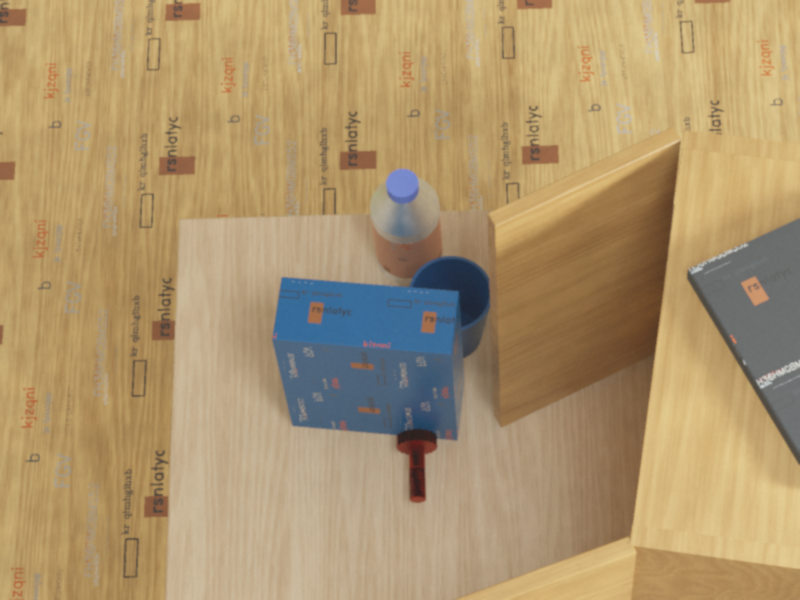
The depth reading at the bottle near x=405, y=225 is 2.2 m.
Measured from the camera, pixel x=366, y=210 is 3.2 m away.
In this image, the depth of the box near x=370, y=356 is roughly 2.1 m.
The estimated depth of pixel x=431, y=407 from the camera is 2.2 m.
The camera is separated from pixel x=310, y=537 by 2.2 m.
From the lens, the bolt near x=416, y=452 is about 2.2 m away.
